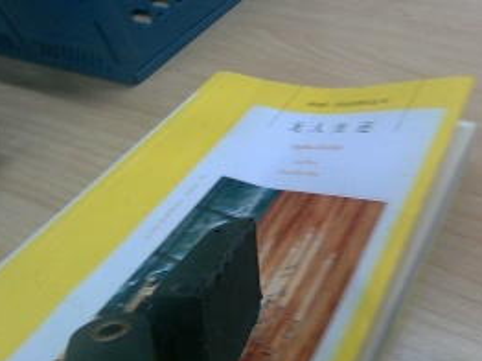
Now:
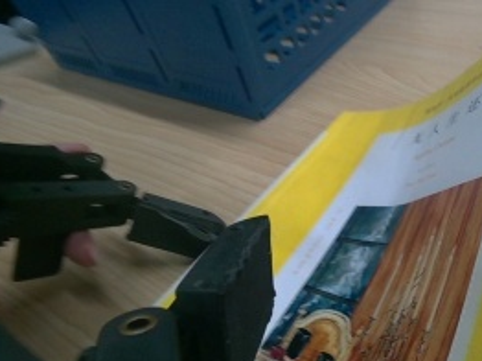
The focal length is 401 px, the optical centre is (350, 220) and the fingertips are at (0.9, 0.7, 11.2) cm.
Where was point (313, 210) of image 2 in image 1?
[173, 173]
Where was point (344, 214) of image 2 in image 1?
[208, 182]
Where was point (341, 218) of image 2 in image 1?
[204, 185]
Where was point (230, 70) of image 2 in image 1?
[88, 27]
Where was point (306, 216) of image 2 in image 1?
[165, 178]
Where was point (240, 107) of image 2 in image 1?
[109, 71]
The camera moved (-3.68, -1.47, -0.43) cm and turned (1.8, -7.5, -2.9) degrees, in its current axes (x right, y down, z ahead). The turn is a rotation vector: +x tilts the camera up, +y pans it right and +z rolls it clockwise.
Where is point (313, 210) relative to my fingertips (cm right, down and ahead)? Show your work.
Match in image 1: (173, 173)
Lens distortion: small
With the camera's turn undone = (173, 173) rotated by (-1.8, 7.5, 2.9) degrees = (235, 180)
Disparity in x = 235 - 313 = -78 px
Pixels from centre = 235 - 350 = -115 px
Depth = (focal length * move right - pixels from centre * move ahead) / disparity = (401 * (-3.68) - (-115) * (-0.43)) / (-78) = (-1475.68 - 49.45) / (-78) = -1525.13 / (-78) = 19.6 cm
Right of the camera = (x - centre x) * depth / focal length = (313 - 350) * 19.6 / 401 = -1.8 cm
Down from the camera = (y - centre y) * depth / focal length = (210 - 220) * 19.6 / 401 = -0.5 cm
Offset = (right, down, depth) - fingertips = (-1.8, -0.5, 19.6) - (0.9, 0.7, 11.2) = (-2.7, -1.2, 8.4) cm
Would closing now pinch that exact spot? no
